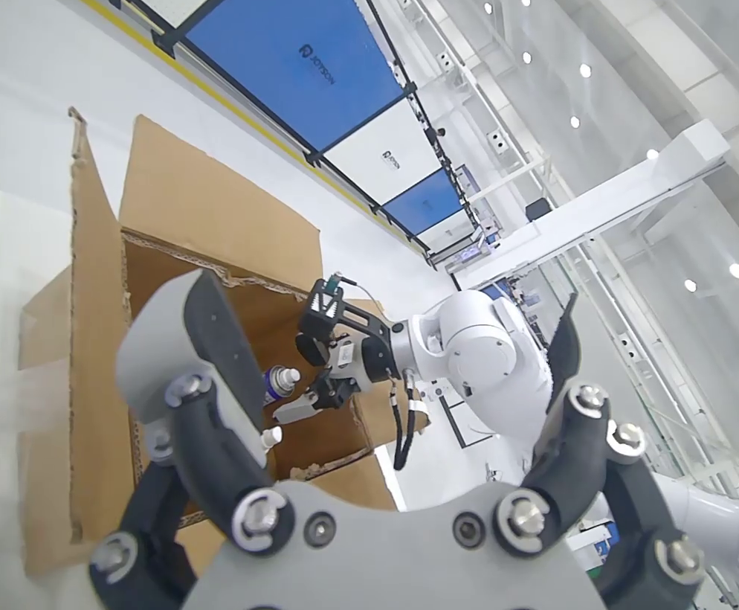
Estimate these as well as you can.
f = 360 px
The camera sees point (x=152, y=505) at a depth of 8 cm.
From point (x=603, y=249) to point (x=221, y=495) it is 780 cm.
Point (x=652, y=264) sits 583 cm from the camera.
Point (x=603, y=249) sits 636 cm from the camera.
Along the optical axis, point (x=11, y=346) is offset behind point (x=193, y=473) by 27 cm.
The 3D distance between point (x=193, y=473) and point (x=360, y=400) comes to 45 cm.
